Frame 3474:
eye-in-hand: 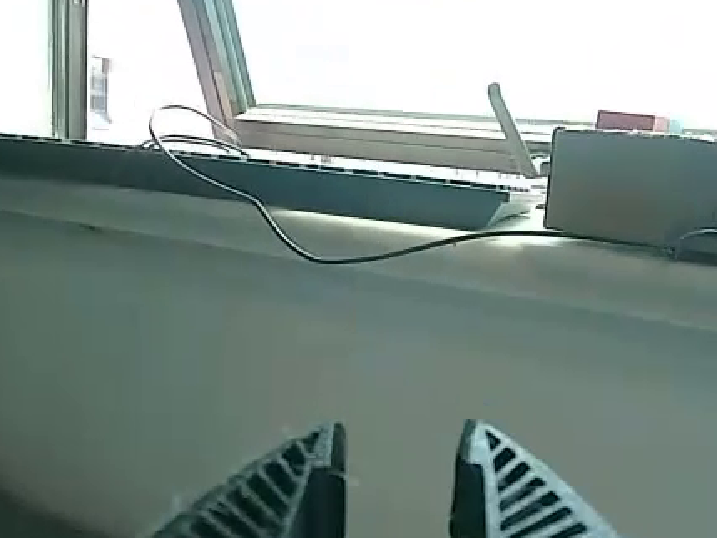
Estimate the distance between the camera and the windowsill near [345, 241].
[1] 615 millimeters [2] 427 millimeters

2

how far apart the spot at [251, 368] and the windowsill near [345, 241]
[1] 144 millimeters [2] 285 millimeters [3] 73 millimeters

1

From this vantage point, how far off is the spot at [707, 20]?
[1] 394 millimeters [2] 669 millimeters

2

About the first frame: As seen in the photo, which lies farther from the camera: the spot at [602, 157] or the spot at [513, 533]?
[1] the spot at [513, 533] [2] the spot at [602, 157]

2

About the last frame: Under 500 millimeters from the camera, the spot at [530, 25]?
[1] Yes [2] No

2

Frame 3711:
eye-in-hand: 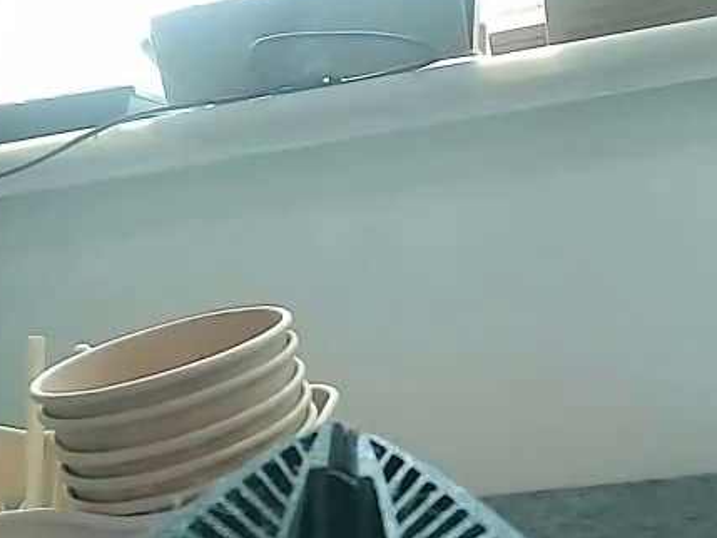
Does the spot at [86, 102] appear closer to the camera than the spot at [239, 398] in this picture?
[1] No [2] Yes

1

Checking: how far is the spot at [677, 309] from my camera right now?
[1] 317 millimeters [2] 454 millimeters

2

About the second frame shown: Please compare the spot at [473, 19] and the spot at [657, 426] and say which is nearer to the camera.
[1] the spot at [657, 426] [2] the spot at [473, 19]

2

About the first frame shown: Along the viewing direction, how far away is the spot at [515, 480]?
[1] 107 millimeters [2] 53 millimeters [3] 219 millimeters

1

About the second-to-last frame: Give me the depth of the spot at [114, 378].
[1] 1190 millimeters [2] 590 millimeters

2

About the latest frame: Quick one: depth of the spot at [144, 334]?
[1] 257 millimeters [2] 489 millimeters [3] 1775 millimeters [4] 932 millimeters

1

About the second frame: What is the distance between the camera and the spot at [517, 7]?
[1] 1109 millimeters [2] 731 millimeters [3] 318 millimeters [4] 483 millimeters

2

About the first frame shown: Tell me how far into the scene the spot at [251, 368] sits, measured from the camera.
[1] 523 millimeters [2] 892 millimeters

1

